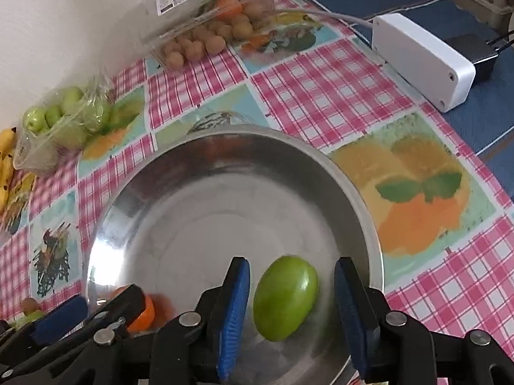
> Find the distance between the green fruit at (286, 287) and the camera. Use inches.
About 6.4 inches from the camera.
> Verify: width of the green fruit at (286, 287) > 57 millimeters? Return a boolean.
False
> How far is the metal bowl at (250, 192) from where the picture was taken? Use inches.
Somewhere near 9.3 inches.
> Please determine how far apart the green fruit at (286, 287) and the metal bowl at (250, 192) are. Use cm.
Around 9.6 centimeters, point to point.
